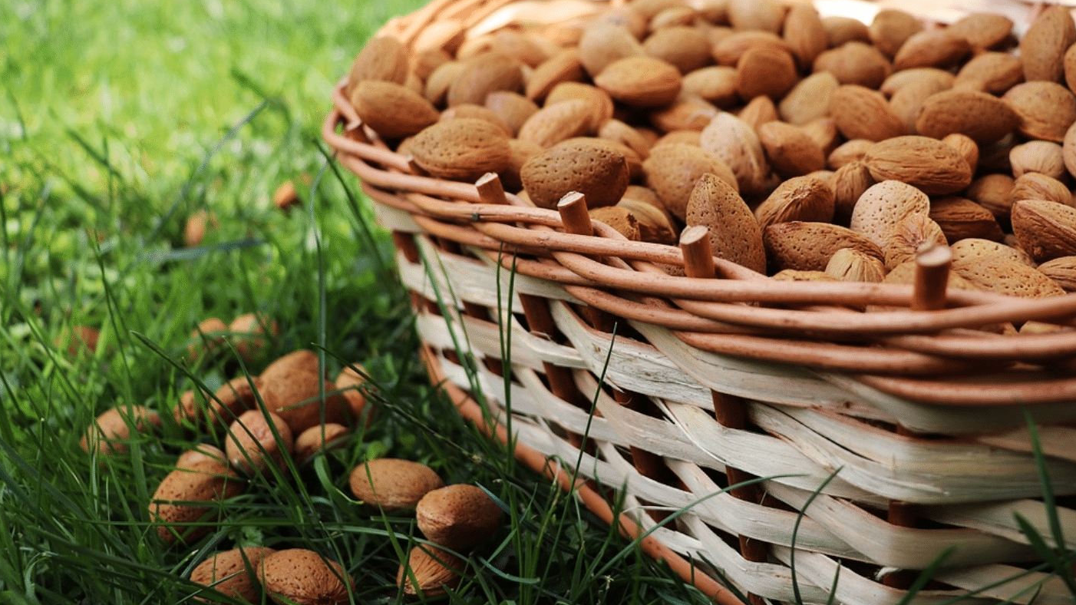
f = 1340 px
Question: I want to know how far the basket base is from the camera.
1. 7.9cm
2. 77.1cm
3. 16.9cm
4. 36.1cm
Answer: 4

Question: Judging by depth only, is the almond at (x=810, y=244) nearer to the viewer than pixel (x=922, y=431)?
1. Yes
2. No
Answer: 2

Question: From where this photo was taken, how far away is pixel (x=21, y=532)?
1. 37.4cm
2. 74.8cm
Answer: 1

Question: Give me the range from the camera to pixel (x=815, y=495).
1. 32.1cm
2. 17.4cm
Answer: 1

Question: Range to pixel (x=955, y=443)?
1. 29.7cm
2. 20.8cm
Answer: 1

Question: For the log: distance between pixel (x=21, y=532) and the almond at (x=810, y=244)?
1. 6.1cm
2. 3.1cm
3. 23.5cm
4. 12.0cm
Answer: 3

Question: Calculate the distance from the basket base at (x=698, y=576) to pixel (x=815, y=495).
1. 3.2cm
2. 9.7cm
3. 5.6cm
Answer: 3

